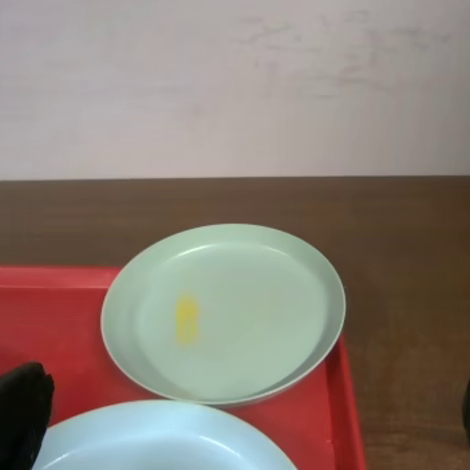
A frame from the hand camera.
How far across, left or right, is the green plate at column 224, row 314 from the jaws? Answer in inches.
About 1.0 in to the left.
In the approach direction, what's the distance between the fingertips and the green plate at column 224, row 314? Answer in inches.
That'd be 8.6 in.
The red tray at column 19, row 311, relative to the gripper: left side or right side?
I'd say left.
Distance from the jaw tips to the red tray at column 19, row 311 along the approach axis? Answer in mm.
Roughly 236 mm.
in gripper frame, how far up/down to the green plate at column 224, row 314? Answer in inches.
Go 5.4 in down.
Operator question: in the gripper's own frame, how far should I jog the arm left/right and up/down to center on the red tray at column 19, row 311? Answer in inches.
You'd move 8.1 in to the left and 5.9 in down.
